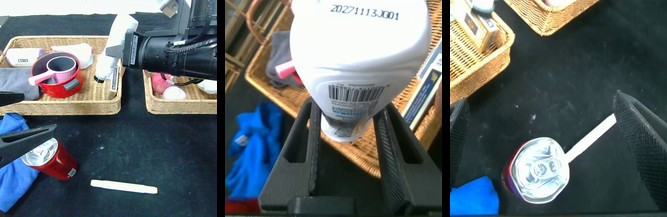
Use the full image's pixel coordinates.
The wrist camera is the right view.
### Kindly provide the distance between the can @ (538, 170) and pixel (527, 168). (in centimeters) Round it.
1

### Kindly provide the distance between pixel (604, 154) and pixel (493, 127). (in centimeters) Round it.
20

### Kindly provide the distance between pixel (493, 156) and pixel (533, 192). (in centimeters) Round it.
16

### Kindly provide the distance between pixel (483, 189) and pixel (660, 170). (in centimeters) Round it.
22

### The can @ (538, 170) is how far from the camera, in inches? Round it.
7

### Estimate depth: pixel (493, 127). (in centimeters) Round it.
31

